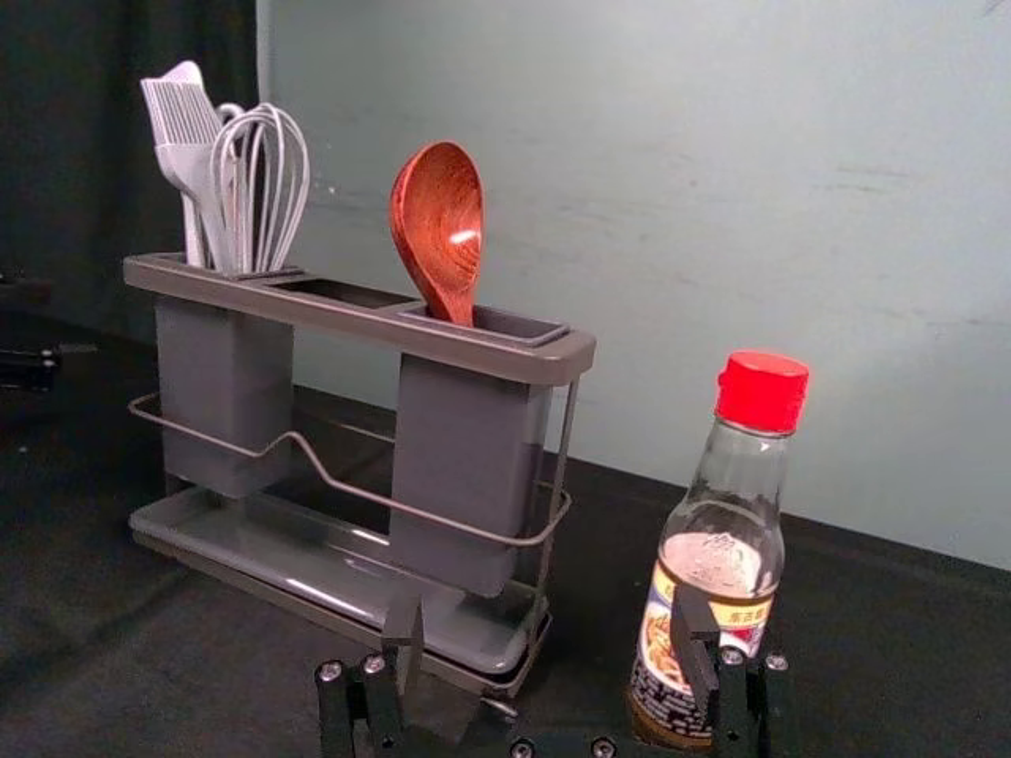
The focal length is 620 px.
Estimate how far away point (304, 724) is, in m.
0.250
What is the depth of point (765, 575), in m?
0.223
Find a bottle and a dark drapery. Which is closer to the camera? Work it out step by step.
Bottle: pixel (721, 544), depth ~ 22.1 cm
Dark drapery: pixel (86, 198), depth ~ 78.6 cm
Depths: 22.1 < 78.6
Closer: bottle
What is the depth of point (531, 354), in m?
0.231
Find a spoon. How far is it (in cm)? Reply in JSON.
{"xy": [436, 213], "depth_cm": 27.4}
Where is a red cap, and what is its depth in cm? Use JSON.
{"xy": [763, 386], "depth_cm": 21.1}
